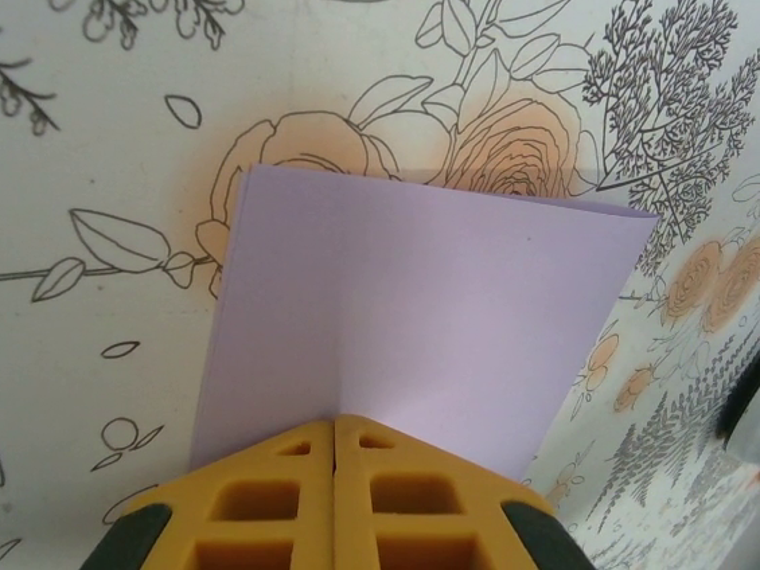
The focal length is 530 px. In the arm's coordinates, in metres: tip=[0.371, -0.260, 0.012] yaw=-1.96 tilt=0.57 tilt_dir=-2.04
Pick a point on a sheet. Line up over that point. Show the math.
Sheet: pixel (425, 308)
Going straight down, the gripper lands at: (329, 438)
Error right in the image ≈ 0.017 m
Error up in the image ≈ 0.023 m
Image right, in the arm's axes = (cos(yaw), sin(yaw)) = (cos(-1.96), sin(-1.96)) = (-0.379, -0.925)
Image up, in the arm's axes = (-sin(yaw), cos(yaw)) = (0.925, -0.379)
Move = error right × image right + error up × image up = 0.017 × (-0.379, -0.925) + 0.023 × (0.925, -0.379) = (0.015, -0.024) m
Goal = tip + move = (0.371, -0.260) + (0.015, -0.024) = (0.386, -0.284) m
Length of the move = √(0.015² + (-0.024)²) = 0.028 m
Lined up before the move (within 0.02 m)? 0.028 ≥ 0.02, so no
